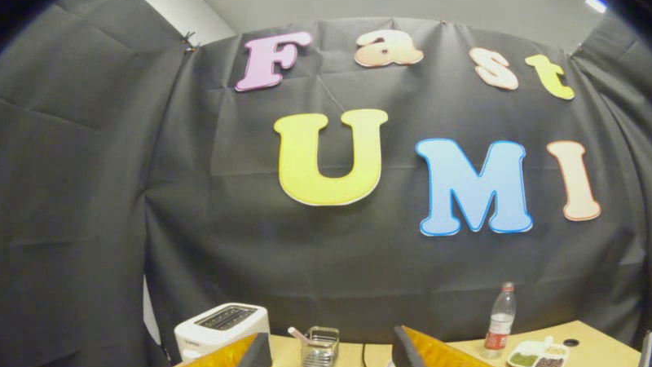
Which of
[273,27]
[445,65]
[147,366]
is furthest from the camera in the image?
[273,27]

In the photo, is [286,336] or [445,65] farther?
[445,65]

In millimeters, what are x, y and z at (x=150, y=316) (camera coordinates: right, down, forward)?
(-658, 524, 680)

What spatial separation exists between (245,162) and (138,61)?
808 millimetres

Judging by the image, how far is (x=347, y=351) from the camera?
55.6 cm

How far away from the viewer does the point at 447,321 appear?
58.2 cm

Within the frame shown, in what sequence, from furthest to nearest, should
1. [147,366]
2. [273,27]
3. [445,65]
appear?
[273,27] > [445,65] > [147,366]

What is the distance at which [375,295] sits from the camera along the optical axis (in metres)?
0.648

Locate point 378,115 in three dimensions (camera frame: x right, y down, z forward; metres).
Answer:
(0.163, -0.246, 0.784)

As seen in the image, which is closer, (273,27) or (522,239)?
(522,239)

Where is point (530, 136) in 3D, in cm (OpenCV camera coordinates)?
(69.8, -21.8, 68.2)

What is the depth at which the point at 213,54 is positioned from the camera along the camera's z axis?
1.048 meters

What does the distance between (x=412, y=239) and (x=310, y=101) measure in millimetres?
594

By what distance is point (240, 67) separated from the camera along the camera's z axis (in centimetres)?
96.8

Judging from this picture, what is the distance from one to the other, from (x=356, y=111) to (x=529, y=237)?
0.698m

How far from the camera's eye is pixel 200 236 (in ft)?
2.485

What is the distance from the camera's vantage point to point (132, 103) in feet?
2.561

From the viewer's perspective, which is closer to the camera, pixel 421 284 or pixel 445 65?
pixel 421 284

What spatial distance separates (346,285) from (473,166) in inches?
21.65

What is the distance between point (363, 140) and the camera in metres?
0.766

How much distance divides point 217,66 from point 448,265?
1.249 m

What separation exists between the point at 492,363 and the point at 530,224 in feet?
1.528

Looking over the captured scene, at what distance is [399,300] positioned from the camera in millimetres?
631
